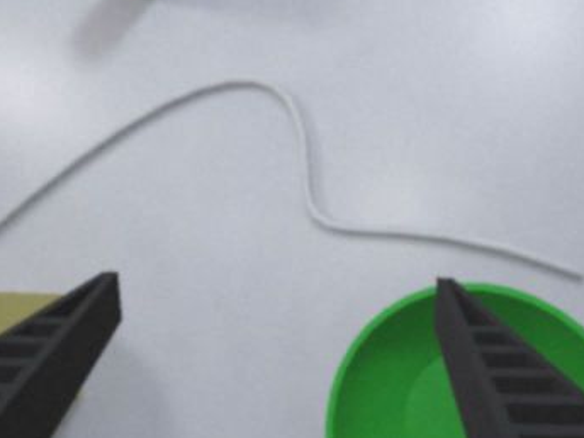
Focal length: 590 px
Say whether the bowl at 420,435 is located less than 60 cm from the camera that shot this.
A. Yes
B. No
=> A
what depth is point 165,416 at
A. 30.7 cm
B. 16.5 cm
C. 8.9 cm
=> A
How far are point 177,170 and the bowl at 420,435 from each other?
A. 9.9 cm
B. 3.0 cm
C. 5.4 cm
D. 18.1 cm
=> D
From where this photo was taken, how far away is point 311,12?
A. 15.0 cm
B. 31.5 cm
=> B
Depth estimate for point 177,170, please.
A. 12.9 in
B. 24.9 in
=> A
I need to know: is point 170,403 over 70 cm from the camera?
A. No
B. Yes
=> A
